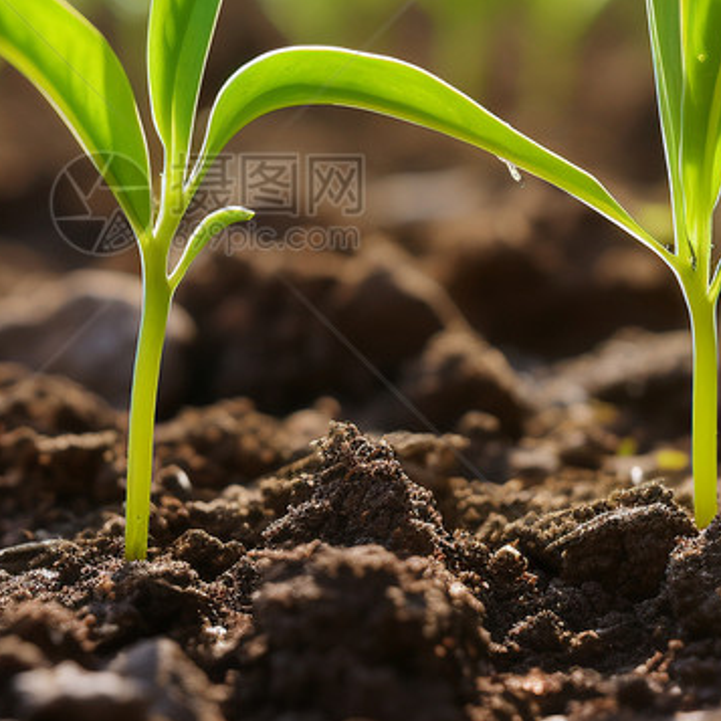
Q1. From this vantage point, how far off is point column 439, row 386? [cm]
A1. It's roughly 31.0 centimetres from the lens.

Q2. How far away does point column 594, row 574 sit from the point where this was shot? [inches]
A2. Its depth is about 9.5 inches.

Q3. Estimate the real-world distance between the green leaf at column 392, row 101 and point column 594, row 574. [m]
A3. ~0.069 metres

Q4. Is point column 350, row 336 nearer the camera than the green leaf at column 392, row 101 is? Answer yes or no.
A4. No.

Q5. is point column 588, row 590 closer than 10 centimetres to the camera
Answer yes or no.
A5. No.

